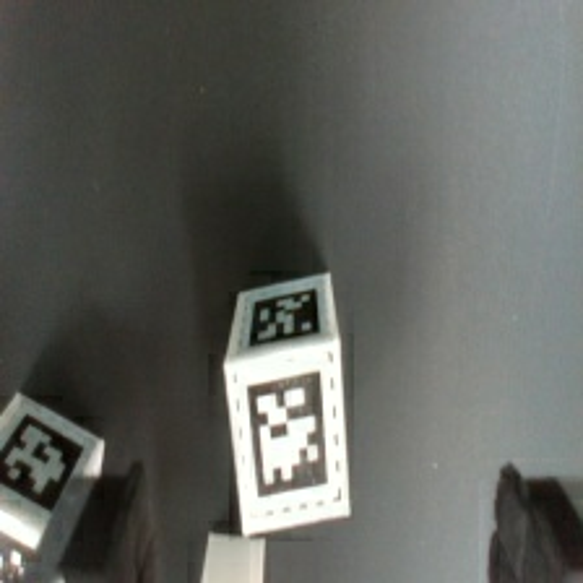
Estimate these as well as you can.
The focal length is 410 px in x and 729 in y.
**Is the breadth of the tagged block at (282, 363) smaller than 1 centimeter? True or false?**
False

